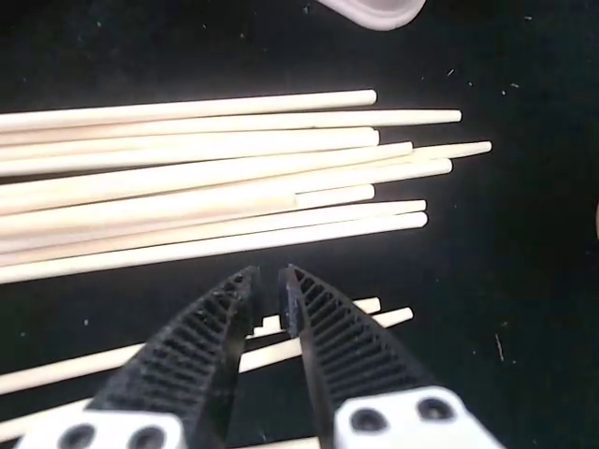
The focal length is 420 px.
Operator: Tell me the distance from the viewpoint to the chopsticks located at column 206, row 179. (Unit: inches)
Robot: 6.2 in
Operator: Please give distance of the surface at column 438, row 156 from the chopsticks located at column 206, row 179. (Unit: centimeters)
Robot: 9.0 cm
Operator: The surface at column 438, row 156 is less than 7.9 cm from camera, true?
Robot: No
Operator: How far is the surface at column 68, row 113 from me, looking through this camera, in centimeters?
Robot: 15.5 cm
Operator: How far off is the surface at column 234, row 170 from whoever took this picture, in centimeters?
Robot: 15.9 cm
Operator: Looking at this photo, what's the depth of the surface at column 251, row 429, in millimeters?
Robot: 149 mm
